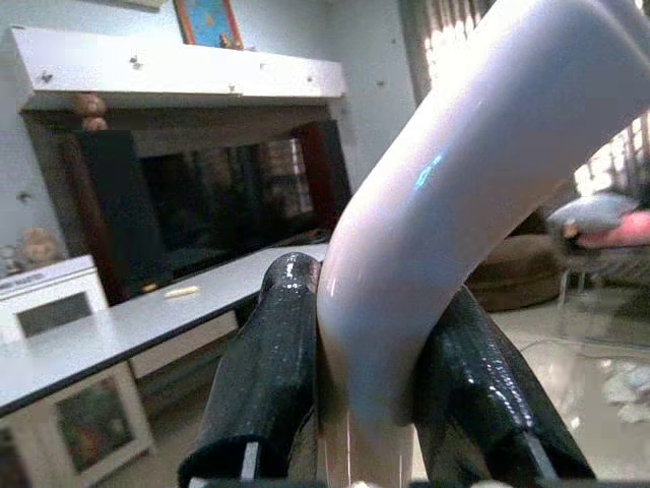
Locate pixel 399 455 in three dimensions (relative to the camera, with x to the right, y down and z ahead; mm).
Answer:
(14, 40, 77)

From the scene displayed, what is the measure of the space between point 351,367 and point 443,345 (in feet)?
0.05

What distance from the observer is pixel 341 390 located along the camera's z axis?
0.227 feet

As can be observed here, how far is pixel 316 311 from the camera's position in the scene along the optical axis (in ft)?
0.23

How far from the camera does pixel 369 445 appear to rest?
7.4 cm

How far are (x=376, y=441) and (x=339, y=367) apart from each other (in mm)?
17

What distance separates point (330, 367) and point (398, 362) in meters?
0.01

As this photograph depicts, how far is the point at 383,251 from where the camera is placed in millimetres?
62

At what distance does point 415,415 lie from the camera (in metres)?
0.07

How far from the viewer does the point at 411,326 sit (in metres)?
0.06

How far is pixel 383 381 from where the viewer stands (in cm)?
6.8

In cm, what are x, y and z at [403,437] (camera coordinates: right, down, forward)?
(1.4, 3.6, 7.5)

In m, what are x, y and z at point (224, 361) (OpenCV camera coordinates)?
(-0.016, 0.018, 0.063)

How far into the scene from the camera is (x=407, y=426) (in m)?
0.07

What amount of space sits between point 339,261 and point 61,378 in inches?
40.91

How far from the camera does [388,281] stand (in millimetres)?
62
